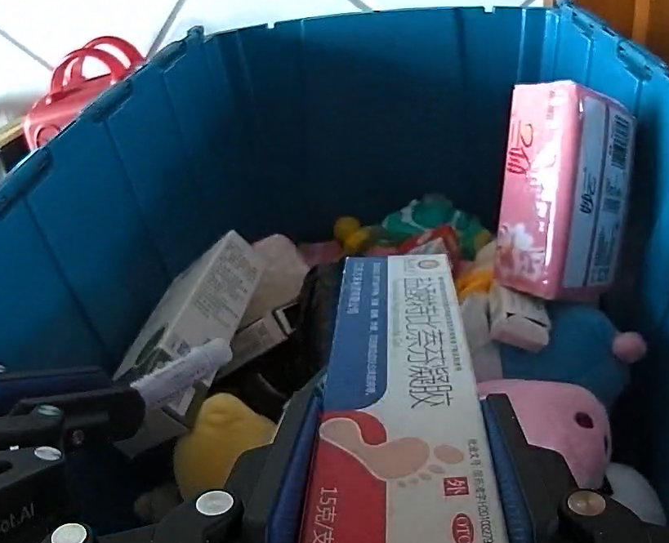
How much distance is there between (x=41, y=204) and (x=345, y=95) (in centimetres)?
35.2

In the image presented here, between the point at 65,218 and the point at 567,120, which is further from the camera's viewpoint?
the point at 65,218

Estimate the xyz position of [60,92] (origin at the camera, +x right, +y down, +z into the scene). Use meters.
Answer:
(-0.439, -0.276, 0.675)

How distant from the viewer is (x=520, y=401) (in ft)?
0.578

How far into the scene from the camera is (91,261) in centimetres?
30.0

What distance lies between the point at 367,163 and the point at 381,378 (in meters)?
0.462

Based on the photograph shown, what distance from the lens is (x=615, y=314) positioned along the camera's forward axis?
0.982ft

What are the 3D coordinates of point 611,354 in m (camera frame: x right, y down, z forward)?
(0.144, 0.044, 0.234)

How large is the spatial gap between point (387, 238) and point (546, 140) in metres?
0.240

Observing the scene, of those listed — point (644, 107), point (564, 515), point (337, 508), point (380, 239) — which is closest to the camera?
point (564, 515)

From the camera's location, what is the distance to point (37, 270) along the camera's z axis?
25.3 centimetres

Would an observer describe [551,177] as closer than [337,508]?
No

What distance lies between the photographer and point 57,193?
273mm

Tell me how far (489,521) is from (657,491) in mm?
222

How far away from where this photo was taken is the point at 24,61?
2.579ft

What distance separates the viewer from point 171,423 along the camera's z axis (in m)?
0.234

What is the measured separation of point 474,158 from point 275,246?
0.280m

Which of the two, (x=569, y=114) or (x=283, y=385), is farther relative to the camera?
(x=283, y=385)

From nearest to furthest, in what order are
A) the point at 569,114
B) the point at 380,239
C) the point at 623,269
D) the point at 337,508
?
1. the point at 337,508
2. the point at 569,114
3. the point at 623,269
4. the point at 380,239

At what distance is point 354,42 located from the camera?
0.486m

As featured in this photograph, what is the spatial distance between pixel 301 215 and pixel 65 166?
352 mm

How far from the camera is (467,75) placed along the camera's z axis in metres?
0.488

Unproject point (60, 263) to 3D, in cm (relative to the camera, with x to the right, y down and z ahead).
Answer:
(-16.5, -0.5, 27.1)
